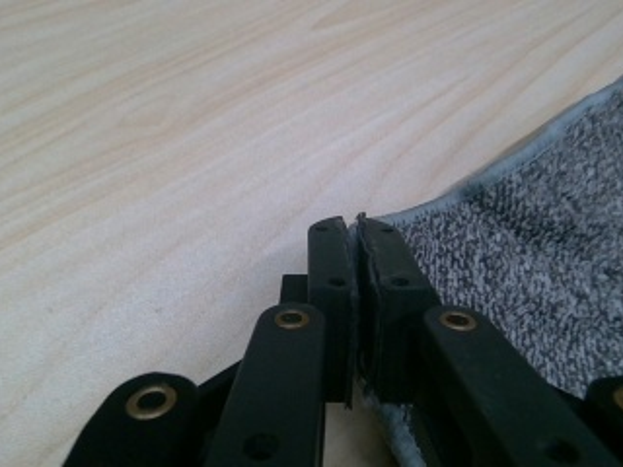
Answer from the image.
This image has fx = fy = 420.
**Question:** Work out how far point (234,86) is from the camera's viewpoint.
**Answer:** 15.6 cm

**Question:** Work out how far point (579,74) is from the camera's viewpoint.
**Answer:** 16.7 cm

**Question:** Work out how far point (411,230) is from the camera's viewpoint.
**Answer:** 11.6 cm

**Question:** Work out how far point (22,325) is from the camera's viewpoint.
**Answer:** 11.5 cm

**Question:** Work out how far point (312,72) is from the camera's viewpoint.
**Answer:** 16.1 cm

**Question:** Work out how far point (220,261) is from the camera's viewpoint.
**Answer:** 12.5 cm

